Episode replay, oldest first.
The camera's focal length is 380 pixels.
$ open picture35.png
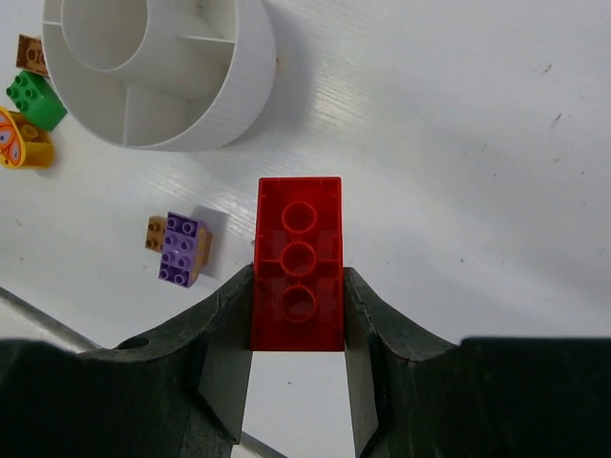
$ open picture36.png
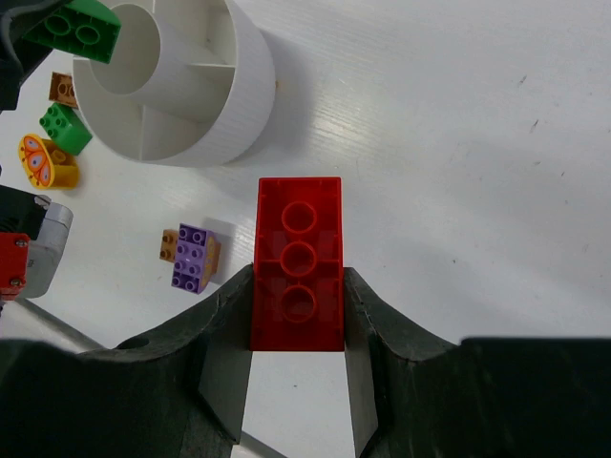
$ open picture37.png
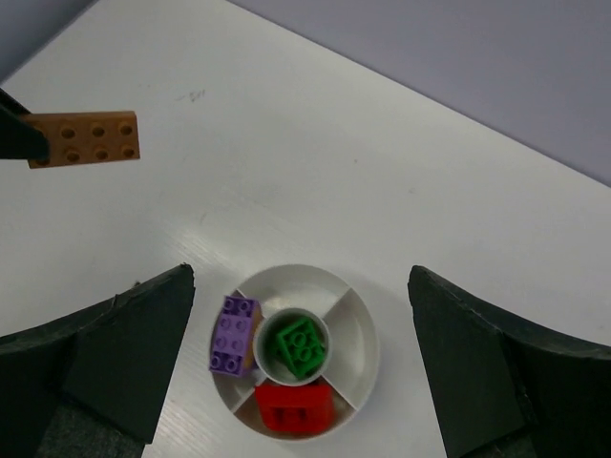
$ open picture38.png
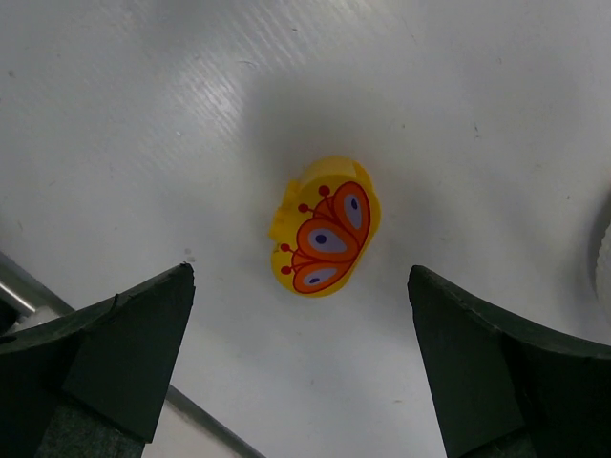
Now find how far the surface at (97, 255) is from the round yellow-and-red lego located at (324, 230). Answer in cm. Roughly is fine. Around 13 centimetres.
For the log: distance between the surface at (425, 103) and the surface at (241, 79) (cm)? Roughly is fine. Around 8 centimetres.
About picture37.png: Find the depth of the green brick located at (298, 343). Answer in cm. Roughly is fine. Around 34 centimetres.
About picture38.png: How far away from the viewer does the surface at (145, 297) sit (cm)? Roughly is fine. Around 11 centimetres.
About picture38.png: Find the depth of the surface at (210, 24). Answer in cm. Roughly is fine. Around 16 centimetres.
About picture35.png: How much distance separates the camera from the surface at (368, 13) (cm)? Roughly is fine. Around 29 centimetres.
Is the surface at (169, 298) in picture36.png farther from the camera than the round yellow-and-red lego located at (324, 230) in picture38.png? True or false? True.
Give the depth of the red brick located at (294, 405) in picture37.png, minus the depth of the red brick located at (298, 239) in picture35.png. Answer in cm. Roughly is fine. 15 centimetres.
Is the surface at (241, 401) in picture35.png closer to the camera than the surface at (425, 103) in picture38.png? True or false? True.
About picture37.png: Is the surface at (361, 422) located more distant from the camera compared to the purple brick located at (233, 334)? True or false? True.
